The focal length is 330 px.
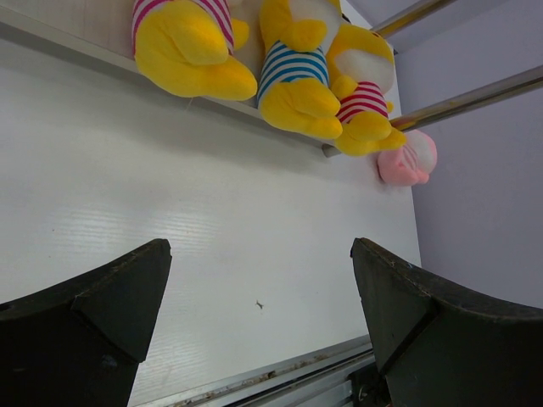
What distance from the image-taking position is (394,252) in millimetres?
689

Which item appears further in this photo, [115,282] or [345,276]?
[345,276]

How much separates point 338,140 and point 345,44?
0.393ft

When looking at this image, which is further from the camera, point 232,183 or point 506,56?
point 506,56

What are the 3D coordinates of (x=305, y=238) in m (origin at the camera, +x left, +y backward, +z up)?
(-0.047, -0.485, -0.044)

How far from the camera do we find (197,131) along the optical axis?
0.376 meters

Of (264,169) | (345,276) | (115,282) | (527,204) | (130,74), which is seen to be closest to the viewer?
(115,282)

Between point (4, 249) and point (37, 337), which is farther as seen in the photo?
point (4, 249)

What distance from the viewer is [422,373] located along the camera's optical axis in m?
0.082

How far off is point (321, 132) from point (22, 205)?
27.6 centimetres

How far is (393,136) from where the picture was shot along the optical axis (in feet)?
1.445

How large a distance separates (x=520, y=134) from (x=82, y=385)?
888 mm

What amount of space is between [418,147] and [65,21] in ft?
2.105

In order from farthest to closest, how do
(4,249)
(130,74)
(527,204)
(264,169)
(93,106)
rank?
(527,204), (264,169), (130,74), (93,106), (4,249)

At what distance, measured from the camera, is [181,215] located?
343 millimetres

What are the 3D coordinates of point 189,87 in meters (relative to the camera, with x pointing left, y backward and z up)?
(0.065, -0.256, 0.093)

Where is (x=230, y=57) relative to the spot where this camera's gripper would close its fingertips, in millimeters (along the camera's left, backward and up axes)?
(29, -111, 136)

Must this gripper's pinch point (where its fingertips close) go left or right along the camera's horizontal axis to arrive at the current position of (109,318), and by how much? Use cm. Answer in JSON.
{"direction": "left", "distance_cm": 4.2}

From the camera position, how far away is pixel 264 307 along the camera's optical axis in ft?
1.323

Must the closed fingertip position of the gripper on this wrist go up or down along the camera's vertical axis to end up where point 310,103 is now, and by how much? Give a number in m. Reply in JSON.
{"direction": "up", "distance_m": 0.114}

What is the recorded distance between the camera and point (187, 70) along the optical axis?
242 mm

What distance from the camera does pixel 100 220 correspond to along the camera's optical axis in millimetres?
285

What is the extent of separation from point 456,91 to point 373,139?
0.554 metres

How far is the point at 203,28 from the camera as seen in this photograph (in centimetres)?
20.7

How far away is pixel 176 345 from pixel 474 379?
11.79 inches

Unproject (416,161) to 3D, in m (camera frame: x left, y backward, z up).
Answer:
(-0.292, -0.678, 0.096)

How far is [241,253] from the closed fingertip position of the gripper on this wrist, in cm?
24.8
